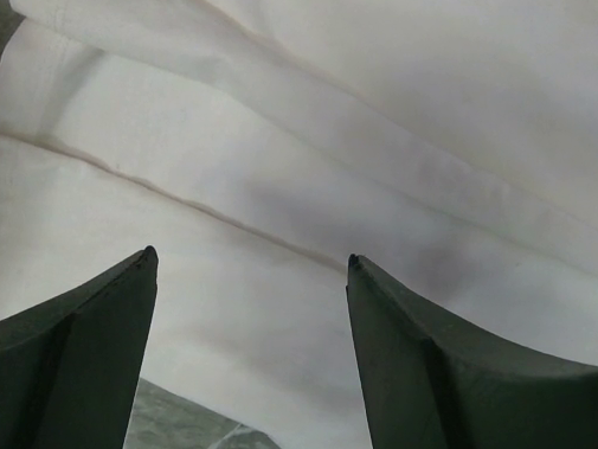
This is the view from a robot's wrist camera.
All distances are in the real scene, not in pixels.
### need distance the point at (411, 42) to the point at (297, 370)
approx. 6.2 inches

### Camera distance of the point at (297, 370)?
approx. 9.1 inches

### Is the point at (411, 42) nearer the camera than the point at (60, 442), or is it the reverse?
the point at (60, 442)

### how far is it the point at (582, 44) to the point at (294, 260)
approx. 5.7 inches

